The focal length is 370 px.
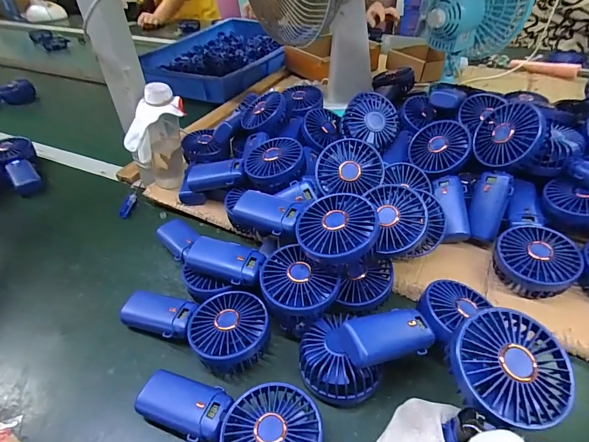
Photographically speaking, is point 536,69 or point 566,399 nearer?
point 566,399

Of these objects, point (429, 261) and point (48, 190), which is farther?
point (48, 190)

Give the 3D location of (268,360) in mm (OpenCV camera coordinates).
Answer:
(-30, 159, 421)

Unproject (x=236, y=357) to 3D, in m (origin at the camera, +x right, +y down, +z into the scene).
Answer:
(-0.059, 0.139, 0.377)

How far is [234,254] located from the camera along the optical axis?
0.439 metres

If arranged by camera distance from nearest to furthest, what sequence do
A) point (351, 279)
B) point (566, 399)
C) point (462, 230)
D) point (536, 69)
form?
point (566, 399)
point (351, 279)
point (462, 230)
point (536, 69)

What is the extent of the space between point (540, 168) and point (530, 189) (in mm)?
30

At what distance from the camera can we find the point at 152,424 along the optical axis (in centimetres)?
36.3

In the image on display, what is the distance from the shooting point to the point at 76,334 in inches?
17.64

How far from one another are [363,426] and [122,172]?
60.8 cm

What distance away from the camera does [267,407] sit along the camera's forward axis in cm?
34.6

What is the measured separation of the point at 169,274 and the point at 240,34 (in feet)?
3.635

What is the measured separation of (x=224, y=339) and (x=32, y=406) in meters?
0.210

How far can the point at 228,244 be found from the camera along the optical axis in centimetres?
45.4

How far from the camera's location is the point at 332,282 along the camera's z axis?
403 millimetres

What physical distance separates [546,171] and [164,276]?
53.7cm

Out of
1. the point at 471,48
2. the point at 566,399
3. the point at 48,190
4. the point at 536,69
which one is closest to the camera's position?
the point at 566,399

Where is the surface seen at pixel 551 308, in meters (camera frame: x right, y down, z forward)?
(0.297, 0.101, 0.428)

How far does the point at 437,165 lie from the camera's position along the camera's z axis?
0.533m

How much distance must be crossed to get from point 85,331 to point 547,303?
0.551m

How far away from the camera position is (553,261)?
1.406ft

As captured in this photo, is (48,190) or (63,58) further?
(63,58)

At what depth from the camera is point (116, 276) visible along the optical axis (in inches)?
20.24
